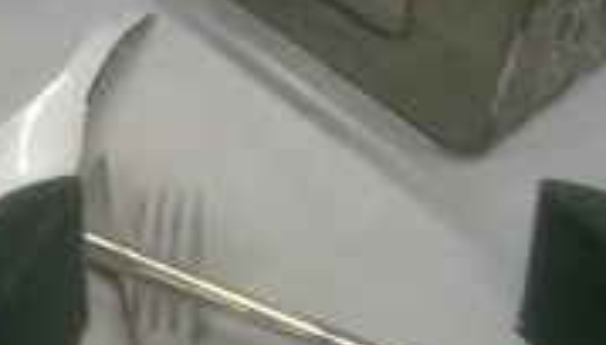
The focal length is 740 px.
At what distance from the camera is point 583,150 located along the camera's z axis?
26.4cm

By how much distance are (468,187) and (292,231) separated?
62 millimetres

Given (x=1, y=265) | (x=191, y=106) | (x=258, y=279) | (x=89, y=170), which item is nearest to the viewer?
(x=1, y=265)

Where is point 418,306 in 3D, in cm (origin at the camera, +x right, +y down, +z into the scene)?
(3.3, 3.9, 21.7)

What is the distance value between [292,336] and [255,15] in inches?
5.90

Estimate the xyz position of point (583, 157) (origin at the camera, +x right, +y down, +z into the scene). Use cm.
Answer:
(9.6, -0.5, 26.2)

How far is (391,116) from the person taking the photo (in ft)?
0.890

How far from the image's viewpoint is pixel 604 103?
281mm

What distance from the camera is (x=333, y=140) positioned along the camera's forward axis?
0.857ft

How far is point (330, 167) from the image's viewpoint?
0.829 feet

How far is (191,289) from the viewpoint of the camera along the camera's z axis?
207 millimetres

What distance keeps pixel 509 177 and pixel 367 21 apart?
71 millimetres

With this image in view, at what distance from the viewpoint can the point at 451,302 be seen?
8.58 inches

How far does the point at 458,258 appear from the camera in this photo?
22.9 centimetres

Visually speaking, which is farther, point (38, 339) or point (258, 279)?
point (258, 279)

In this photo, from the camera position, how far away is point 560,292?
0.095m

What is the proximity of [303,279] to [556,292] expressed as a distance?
0.131 metres

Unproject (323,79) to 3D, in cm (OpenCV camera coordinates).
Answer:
(0.7, -3.6, 28.4)

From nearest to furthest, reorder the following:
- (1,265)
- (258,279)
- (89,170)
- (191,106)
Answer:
1. (1,265)
2. (258,279)
3. (89,170)
4. (191,106)

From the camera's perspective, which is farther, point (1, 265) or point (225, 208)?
point (225, 208)

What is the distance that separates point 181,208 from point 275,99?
0.202ft

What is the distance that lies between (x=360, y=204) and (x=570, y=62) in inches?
3.59
